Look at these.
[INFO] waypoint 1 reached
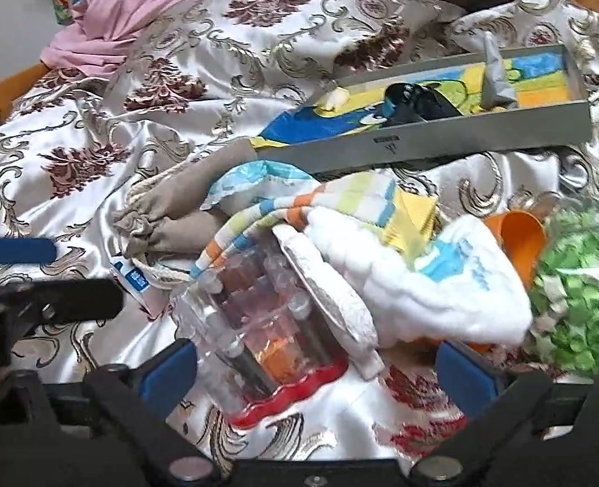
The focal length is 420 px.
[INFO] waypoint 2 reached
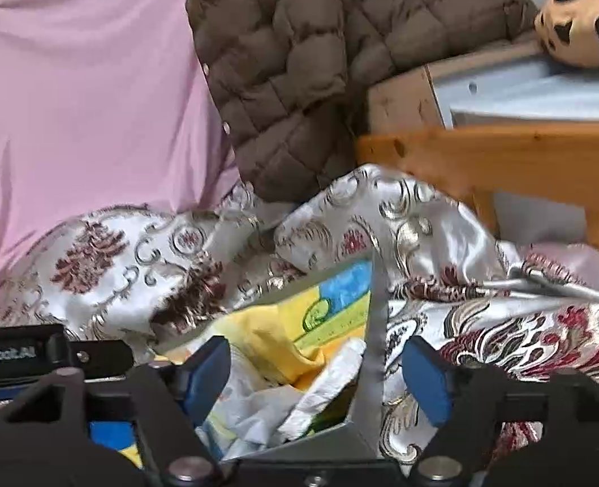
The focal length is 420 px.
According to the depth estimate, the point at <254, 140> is 32.0 inches from the camera.
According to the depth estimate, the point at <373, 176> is 21.0 inches from the camera.
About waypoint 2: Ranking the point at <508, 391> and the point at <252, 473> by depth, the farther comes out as the point at <508, 391>.
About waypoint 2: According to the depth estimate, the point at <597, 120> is 10.2 inches from the camera.
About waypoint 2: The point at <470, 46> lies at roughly 24.3 inches from the camera.
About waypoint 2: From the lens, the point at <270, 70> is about 29.3 inches away.
